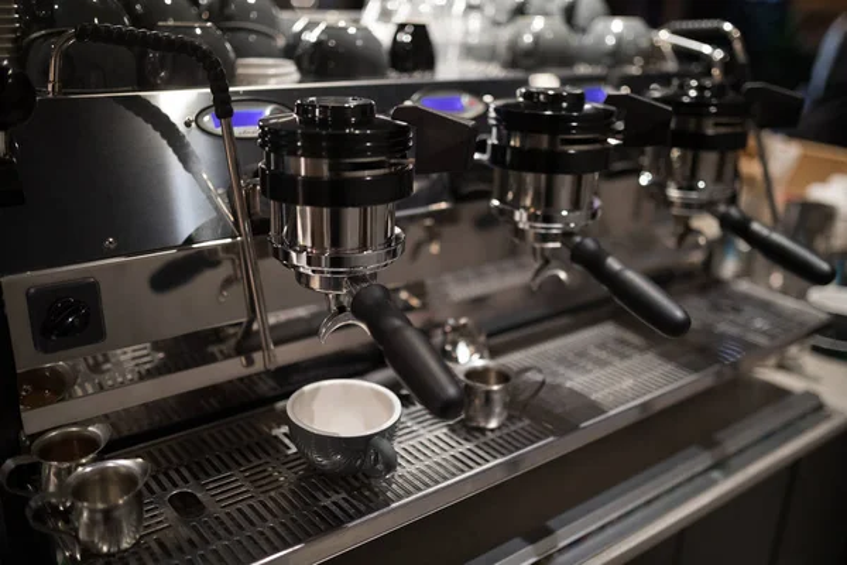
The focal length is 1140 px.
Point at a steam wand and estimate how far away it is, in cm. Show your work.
Position in the image: (225, 129)
Endpoints: (126, 27), (275, 363)
Span in the image = √((275 − 126)² + (363 − 27)²) = 368 px
Actual span ≈ 27.8 cm
Depth = focal length × actual span ÷ span in the image = 1140 × 27.8 ÷ 368 = 86.1 cm
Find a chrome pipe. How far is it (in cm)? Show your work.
Position in the image: (239, 205)
Endpoints: (72, 30), (275, 363)
Span in the image = √((275 − 72)² + (363 − 30)²) = 390 px
Actual span ≈ 31.7 cm
Depth = focal length × actual span ÷ span in the image = 1140 × 31.7 ÷ 390 = 92.7 cm
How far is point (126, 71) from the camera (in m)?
0.90
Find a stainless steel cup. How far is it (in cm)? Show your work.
Position in the image: (95, 506)
Endpoints: (35, 528), (148, 475)
Span in the image = √((148 − 35)² + (528 − 475)²) = 125 px
Actual span ≈ 9.1 cm
Depth = focal length × actual span ÷ span in the image = 1140 × 9.1 ÷ 125 = 83.0 cm
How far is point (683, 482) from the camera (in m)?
1.11
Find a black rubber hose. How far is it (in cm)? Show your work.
Position in the image: (167, 47)
Endpoints: (82, 24), (227, 84)
Span in the image = √((227 − 82)² + (84 − 24)²) = 157 px
Actual span ≈ 11.7 cm
Depth = focal length × actual span ÷ span in the image = 1140 × 11.7 ÷ 157 = 85.0 cm
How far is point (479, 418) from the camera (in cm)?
102.8
